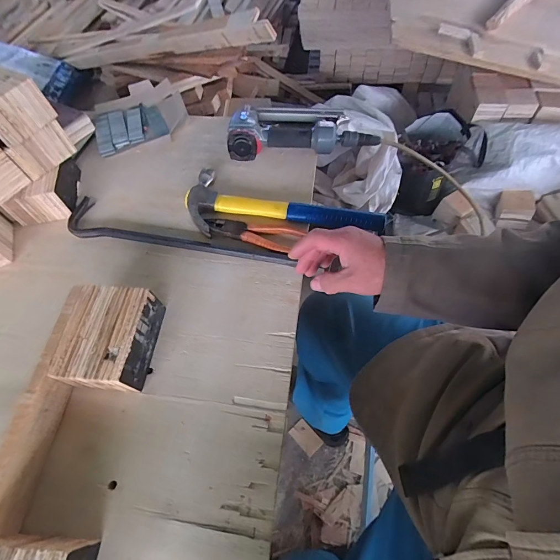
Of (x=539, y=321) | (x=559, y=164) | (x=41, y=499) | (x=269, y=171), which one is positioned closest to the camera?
(x=539, y=321)

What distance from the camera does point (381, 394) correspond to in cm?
48.4

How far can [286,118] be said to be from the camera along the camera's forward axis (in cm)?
66.3

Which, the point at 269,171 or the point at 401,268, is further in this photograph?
the point at 269,171

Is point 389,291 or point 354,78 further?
point 354,78

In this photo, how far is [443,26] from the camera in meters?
1.028

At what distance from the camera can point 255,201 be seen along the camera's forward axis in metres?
0.546

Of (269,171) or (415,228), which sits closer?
(269,171)

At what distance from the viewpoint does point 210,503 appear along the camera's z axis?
35.7cm

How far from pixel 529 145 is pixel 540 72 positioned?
217mm

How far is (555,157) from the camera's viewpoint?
1.043 metres

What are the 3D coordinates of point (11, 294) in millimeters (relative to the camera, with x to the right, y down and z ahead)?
(-414, 23, 502)

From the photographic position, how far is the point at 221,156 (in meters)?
0.638

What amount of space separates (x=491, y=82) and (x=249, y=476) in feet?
4.414

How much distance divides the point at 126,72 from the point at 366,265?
3.743ft

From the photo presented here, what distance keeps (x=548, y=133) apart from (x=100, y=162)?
1.302 meters

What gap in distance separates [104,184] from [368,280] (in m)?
0.514

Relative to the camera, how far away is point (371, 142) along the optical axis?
0.626 metres

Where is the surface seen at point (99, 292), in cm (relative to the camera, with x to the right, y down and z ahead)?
(-23.7, 1.7, 42.7)

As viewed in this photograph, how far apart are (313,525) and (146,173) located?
938 millimetres

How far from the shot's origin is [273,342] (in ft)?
1.465

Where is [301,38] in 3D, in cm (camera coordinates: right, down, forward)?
(10.1, -111.6, 151.1)

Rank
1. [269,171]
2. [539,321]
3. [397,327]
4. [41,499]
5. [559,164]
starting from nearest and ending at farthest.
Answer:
1. [539,321]
2. [41,499]
3. [397,327]
4. [269,171]
5. [559,164]
